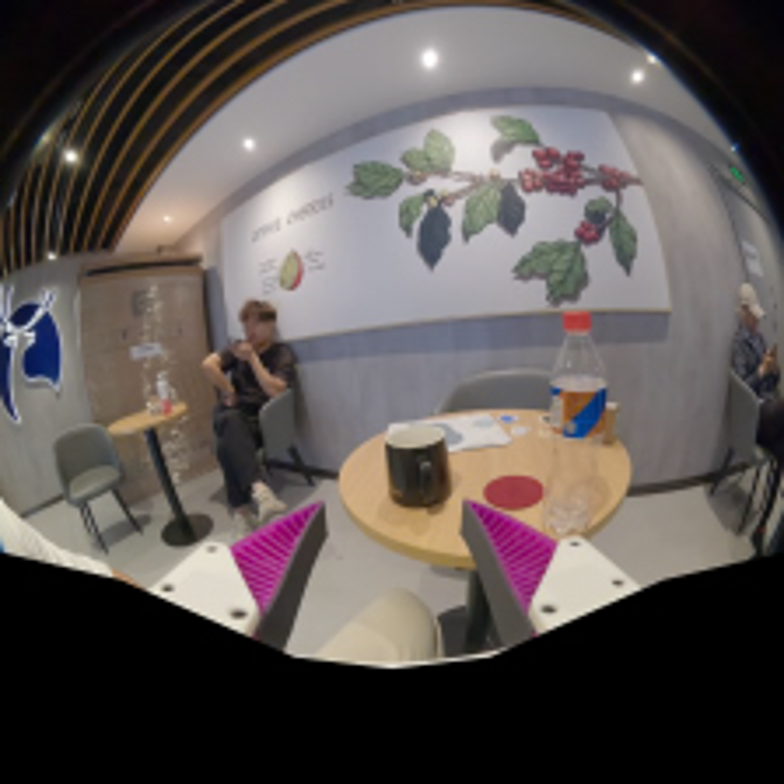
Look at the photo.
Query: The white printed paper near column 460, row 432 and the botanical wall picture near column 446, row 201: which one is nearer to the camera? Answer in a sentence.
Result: Between the white printed paper near column 460, row 432 and the botanical wall picture near column 446, row 201, the lens is nearest to the white printed paper.
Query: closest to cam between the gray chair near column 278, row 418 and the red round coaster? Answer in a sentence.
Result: Of the gray chair near column 278, row 418 and the red round coaster, the lower depth value goes to the red round coaster.
